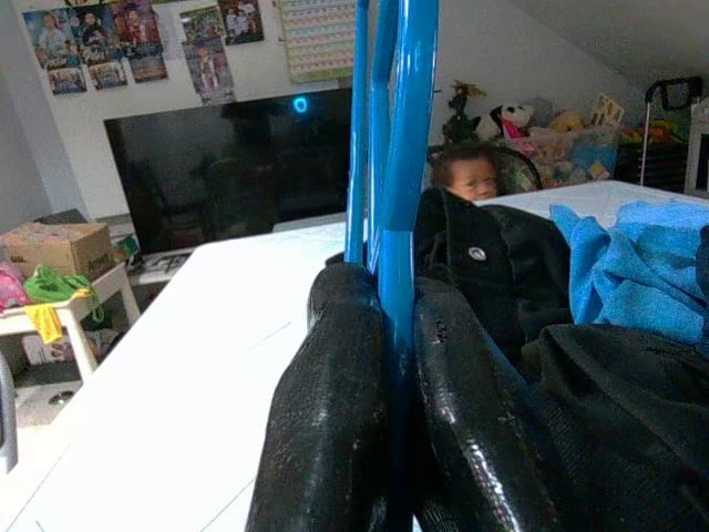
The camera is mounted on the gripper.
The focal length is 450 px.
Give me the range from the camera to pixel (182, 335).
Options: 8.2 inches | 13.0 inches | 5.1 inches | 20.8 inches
20.8 inches
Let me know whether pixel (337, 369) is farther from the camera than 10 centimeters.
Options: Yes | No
No
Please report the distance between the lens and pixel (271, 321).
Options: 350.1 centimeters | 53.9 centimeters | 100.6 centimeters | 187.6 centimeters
53.9 centimeters
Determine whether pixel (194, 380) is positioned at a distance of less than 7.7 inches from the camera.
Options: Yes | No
No
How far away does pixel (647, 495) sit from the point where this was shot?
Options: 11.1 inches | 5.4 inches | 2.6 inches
5.4 inches
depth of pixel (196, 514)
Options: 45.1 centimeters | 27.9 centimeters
27.9 centimeters
